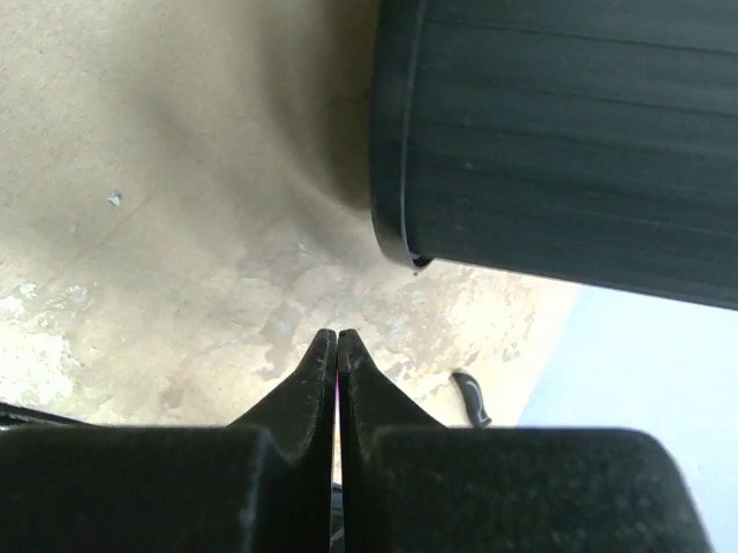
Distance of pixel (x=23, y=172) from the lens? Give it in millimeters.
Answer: roughly 184mm
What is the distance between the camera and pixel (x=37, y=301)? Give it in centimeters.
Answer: roughly 19.9cm
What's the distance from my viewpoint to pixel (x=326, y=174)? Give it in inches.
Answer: roughly 11.6in
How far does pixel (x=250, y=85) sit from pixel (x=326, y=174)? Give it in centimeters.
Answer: roughly 6.9cm
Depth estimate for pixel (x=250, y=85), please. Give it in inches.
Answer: roughly 9.6in
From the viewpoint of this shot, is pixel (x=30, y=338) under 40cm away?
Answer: yes
